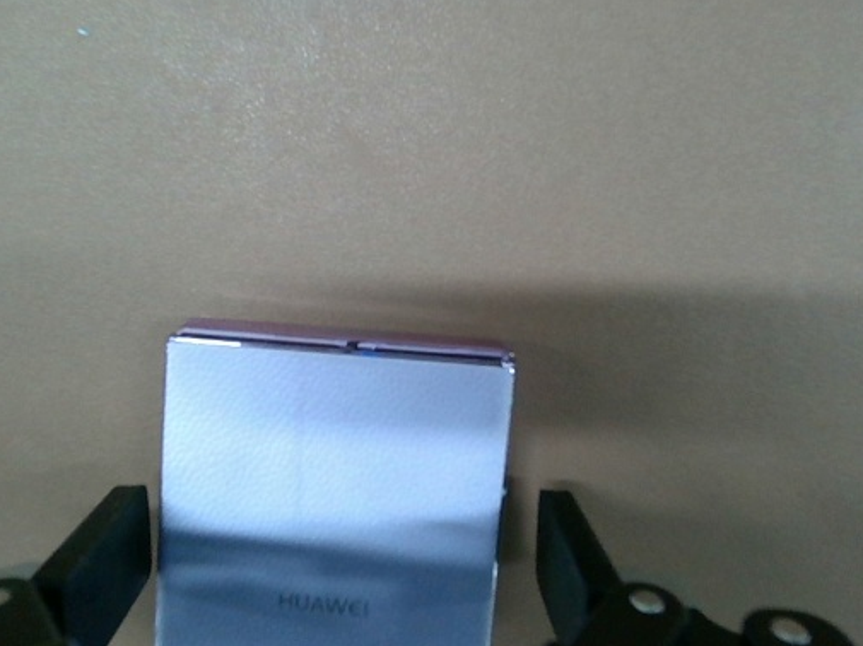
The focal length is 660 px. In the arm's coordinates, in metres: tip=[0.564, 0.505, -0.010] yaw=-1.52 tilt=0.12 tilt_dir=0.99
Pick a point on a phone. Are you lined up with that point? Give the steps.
Phone: pixel (334, 460)
Where the gripper would land: (350, 506)
Error right in the image ≈ 0.000 m
Error up in the image ≈ 0.019 m
Image right, in the arm's axes = (cos(yaw), sin(yaw)) = (cos(-1.52), sin(-1.52)) = (0.051, -0.999)
Image up, in the arm's axes = (-sin(yaw), cos(yaw)) = (0.999, 0.051)
Move = error right × image right + error up × image up = 0.000 × (0.051, -0.999) + 0.019 × (0.999, 0.051) = (0.019, 0.001) m
Goal = tip + move = (0.564, 0.505) + (0.019, 0.001) = (0.583, 0.506) m
Distance to move = √(0.019² + 0.001²) = 0.019 m
Lined up (within 0.02 m)? 0.019 < 0.02, so yes
